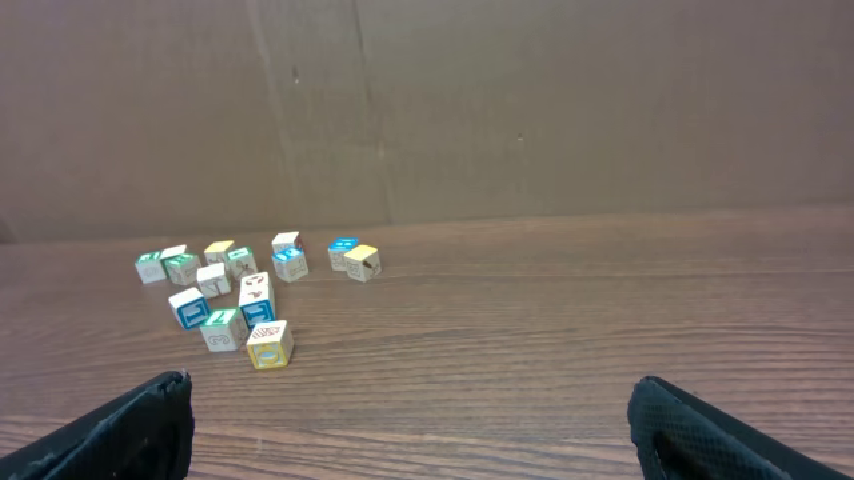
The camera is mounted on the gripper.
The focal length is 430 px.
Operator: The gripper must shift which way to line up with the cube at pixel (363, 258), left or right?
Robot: Left
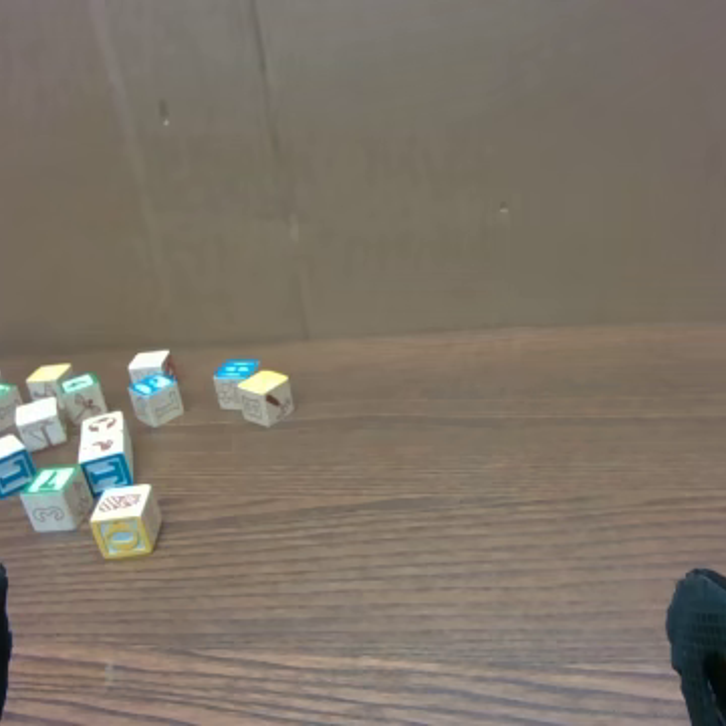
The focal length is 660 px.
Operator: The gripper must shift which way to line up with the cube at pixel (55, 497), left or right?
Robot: Left
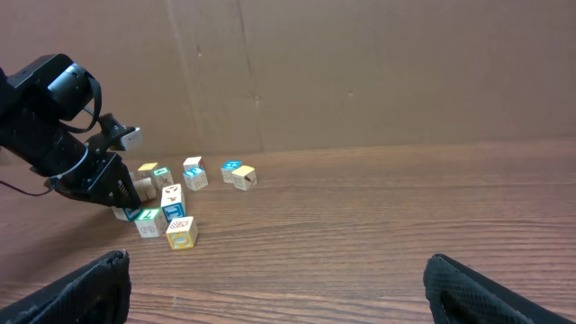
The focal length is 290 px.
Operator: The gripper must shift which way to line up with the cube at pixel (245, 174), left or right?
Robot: Left
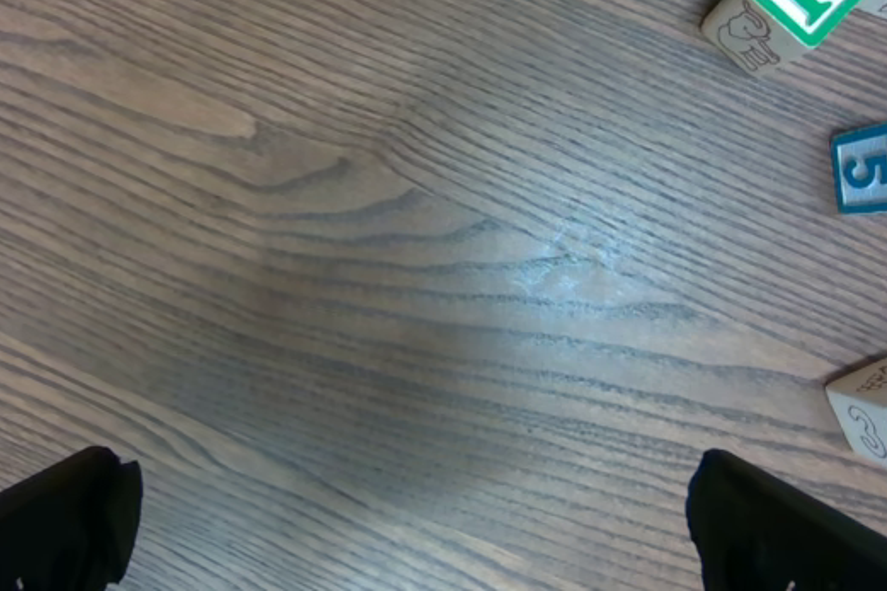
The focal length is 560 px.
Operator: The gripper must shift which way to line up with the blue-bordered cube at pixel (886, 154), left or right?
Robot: Right
